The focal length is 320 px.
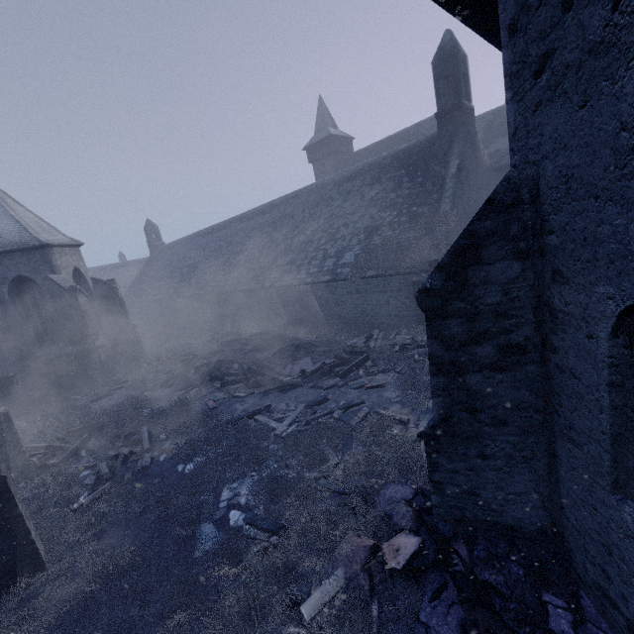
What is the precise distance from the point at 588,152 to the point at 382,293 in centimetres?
1257

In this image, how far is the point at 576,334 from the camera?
285cm

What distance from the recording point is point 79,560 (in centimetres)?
595

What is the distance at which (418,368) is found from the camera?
10.5 metres

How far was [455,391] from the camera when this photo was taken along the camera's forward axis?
381 centimetres

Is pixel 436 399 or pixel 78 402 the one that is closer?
pixel 436 399

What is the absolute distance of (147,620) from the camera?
180 inches

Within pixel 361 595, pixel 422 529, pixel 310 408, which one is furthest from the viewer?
pixel 310 408

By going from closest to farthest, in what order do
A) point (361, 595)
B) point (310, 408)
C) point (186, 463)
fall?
point (361, 595) < point (186, 463) < point (310, 408)

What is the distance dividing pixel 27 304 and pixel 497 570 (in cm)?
2003

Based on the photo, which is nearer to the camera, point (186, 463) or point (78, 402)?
point (186, 463)

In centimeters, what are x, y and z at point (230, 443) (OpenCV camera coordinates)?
(-222, 323, 811)

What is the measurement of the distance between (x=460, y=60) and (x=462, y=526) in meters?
19.1

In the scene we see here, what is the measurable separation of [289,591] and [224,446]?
4.20m

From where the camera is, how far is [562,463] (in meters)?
3.49

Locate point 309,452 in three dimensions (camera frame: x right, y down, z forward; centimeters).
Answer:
(-17, 315, 739)

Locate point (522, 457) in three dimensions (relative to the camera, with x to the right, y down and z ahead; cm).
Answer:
(241, 164, 371)

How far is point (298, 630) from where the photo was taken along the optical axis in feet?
13.3

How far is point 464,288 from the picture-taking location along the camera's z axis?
135 inches

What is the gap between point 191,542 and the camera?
600 cm

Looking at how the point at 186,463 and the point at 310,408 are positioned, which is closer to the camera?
the point at 186,463

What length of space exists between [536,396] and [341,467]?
15.3 ft

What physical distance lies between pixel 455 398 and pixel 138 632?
5318mm
